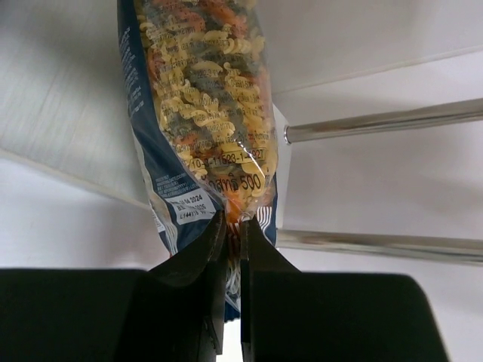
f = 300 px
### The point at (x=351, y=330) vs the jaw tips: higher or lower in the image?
Lower.

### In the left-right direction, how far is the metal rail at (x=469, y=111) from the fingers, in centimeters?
25.5 centimeters to the right.

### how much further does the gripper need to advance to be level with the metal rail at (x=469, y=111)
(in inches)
7.6 inches.

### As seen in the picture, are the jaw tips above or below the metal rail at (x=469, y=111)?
Below.

